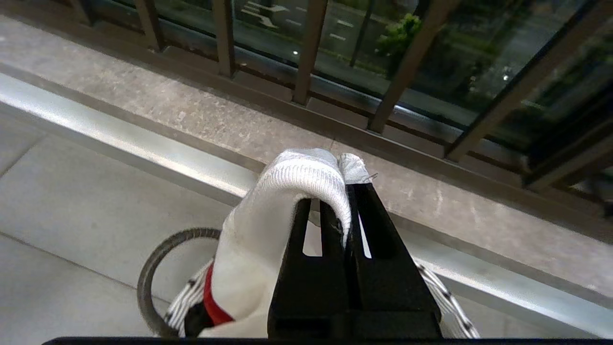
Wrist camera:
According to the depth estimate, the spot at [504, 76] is 0.39 meters from the camera.
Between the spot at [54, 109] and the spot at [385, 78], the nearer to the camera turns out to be the spot at [385, 78].
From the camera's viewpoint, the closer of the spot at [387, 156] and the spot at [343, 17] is the spot at [343, 17].
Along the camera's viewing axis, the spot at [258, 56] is 0.50 meters out.
